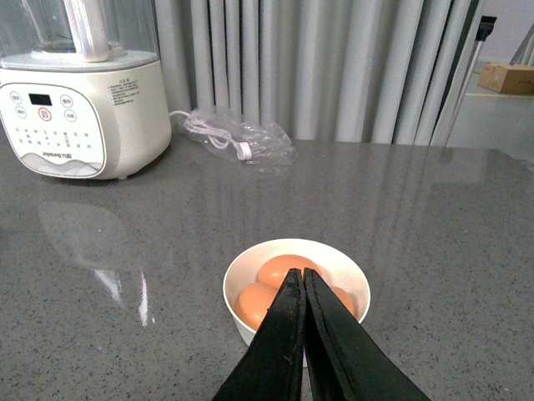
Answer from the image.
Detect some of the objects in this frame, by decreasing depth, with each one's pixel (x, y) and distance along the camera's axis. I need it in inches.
- clear plastic bag: [224, 134]; 25.4 in
- white power cord: [220, 139]; 25.3 in
- white kitchen appliance: [82, 89]; 16.6 in
- white bowl: [338, 270]; 12.0 in
- brown egg: [251, 306]; 10.2 in

